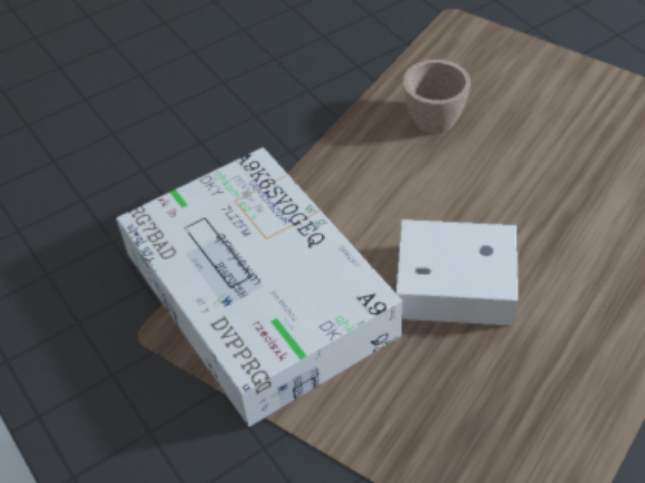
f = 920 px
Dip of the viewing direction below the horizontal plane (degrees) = 50
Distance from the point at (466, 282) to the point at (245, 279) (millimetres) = 148
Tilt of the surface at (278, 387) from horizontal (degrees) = 90
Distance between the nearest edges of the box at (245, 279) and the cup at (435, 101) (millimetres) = 125
